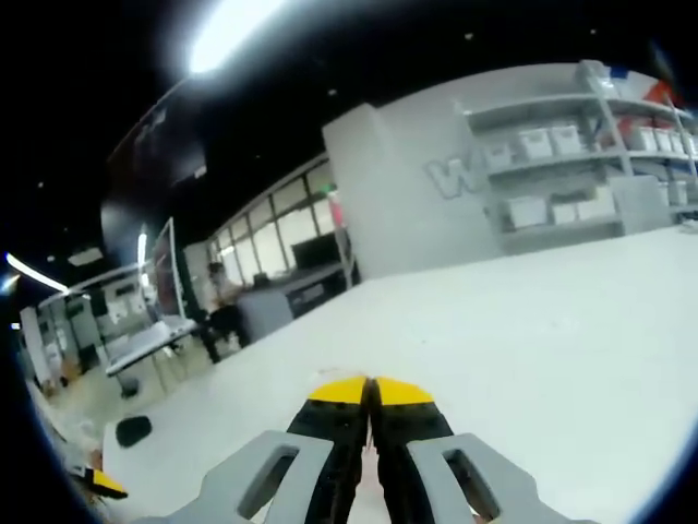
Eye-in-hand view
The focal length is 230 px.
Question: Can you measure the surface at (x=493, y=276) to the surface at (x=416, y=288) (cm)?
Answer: 26.1 centimetres

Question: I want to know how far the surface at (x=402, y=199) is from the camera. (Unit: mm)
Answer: 2553 millimetres

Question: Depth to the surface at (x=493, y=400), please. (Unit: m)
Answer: 0.198 metres

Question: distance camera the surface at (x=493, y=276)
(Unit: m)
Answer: 0.634 metres

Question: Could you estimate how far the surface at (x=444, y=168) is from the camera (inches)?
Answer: 89.7 inches

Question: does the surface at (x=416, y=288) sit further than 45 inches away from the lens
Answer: No

